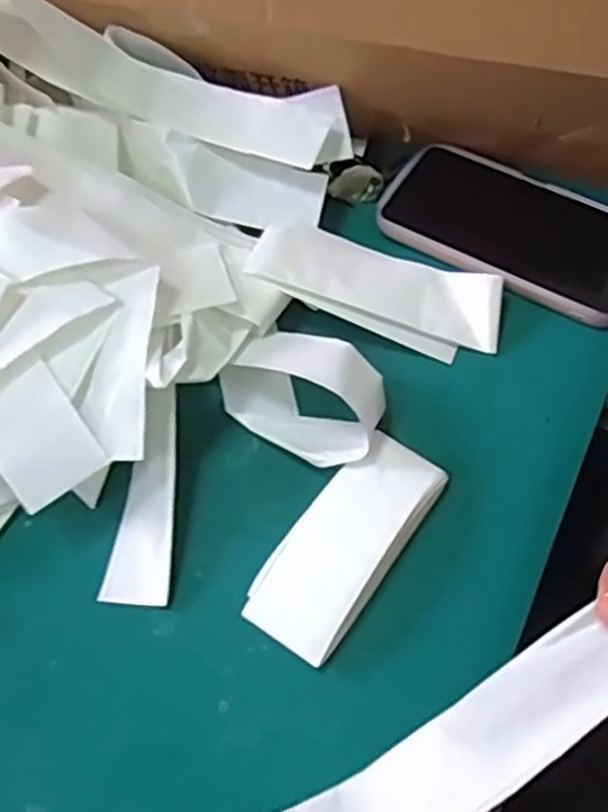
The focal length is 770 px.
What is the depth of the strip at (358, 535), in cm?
39.2
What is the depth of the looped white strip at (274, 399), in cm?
42.6
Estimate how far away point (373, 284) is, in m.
0.440
